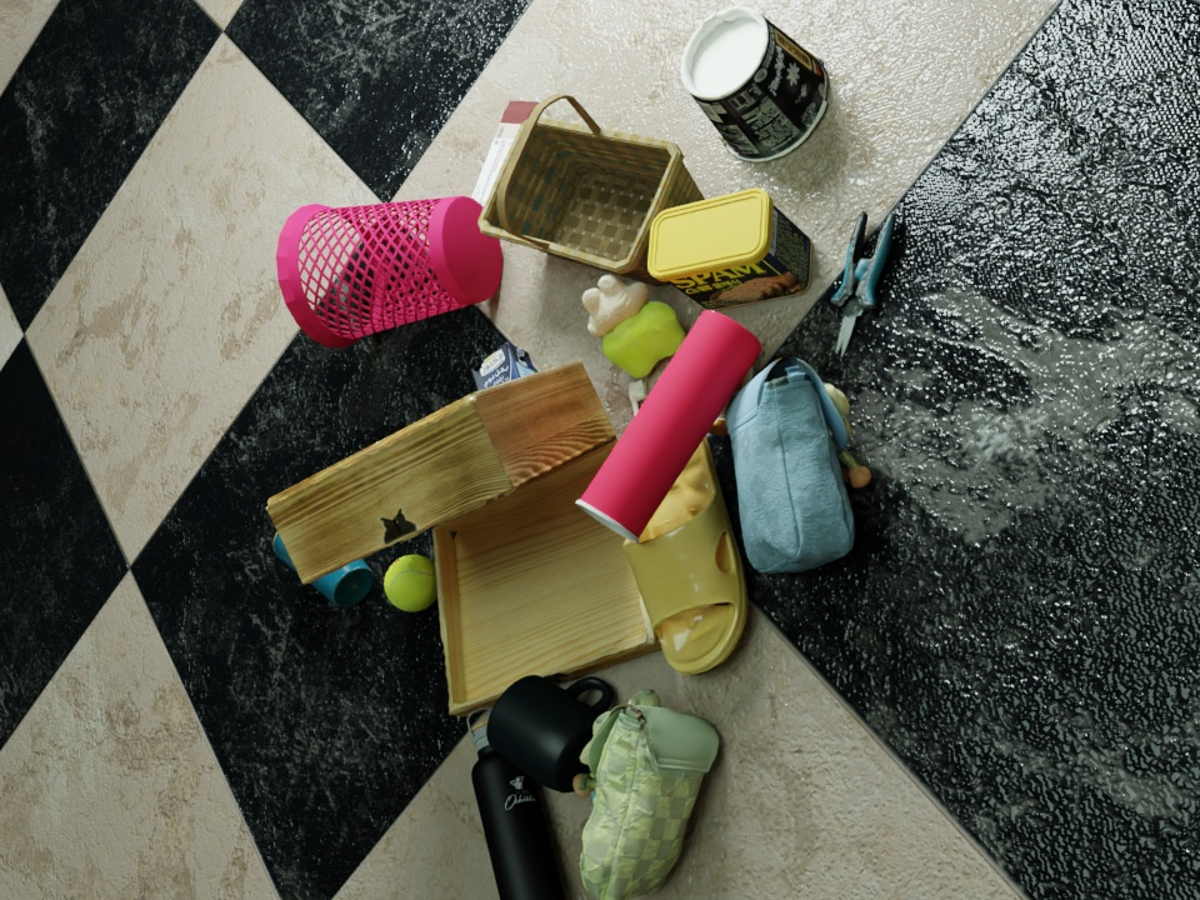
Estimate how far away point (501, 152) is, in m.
1.46
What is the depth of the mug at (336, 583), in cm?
141.0
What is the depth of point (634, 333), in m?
1.19
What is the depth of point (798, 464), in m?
0.99
